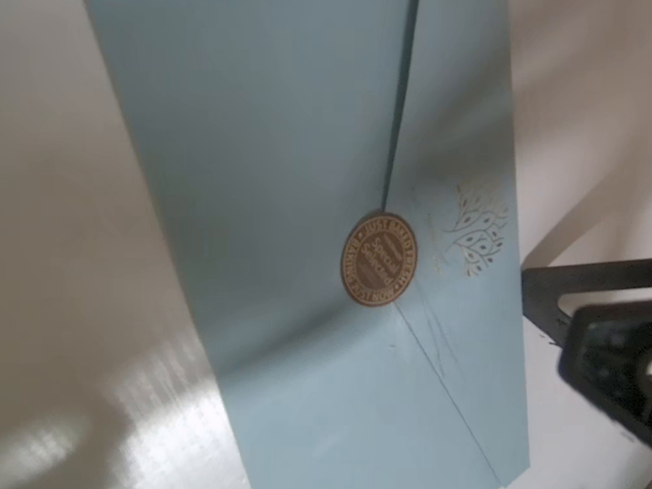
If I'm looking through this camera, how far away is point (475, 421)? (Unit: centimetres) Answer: Estimated at 16.1 centimetres.
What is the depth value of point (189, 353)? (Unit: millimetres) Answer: 106 millimetres.
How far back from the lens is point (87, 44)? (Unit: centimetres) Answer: Depth: 8.6 centimetres.
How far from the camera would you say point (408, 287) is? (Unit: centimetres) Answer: I'd estimate 13.3 centimetres.
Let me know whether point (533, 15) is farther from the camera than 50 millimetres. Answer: yes
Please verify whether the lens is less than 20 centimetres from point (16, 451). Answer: yes
